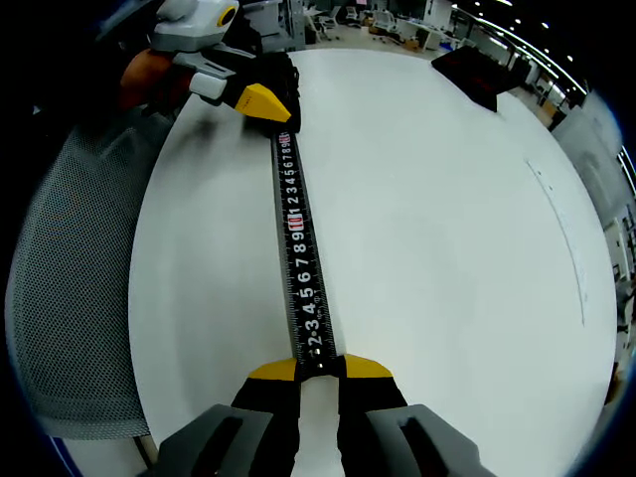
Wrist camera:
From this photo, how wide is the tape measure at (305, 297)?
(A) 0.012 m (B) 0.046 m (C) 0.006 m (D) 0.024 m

D

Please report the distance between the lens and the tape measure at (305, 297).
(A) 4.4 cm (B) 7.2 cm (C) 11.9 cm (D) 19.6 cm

C

